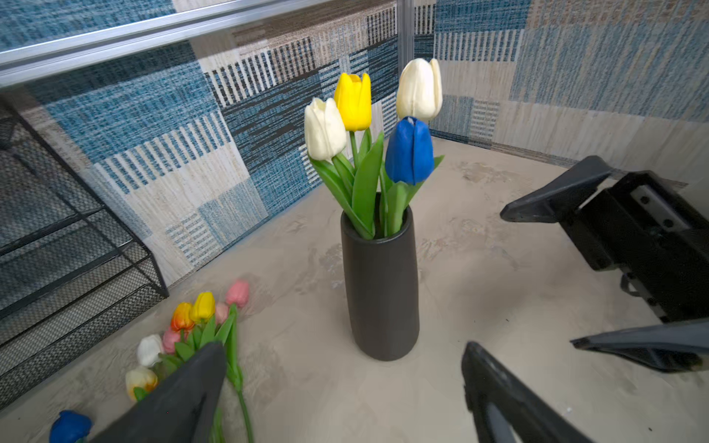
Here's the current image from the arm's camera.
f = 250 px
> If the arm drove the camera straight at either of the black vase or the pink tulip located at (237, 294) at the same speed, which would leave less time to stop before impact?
the black vase
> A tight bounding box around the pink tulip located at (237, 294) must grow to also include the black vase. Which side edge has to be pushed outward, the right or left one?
right
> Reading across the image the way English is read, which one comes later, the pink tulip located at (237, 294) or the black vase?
the black vase
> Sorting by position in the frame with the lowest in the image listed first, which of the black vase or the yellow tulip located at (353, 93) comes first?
the black vase
